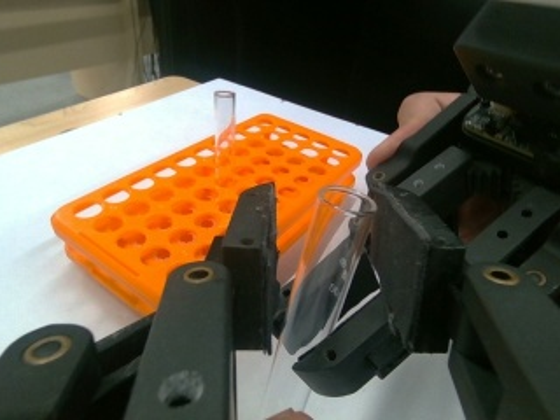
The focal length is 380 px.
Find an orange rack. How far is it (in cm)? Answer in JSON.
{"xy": [139, 228], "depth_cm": 24.6}
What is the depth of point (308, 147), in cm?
35.8
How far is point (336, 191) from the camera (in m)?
0.088
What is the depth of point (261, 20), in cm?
125.2
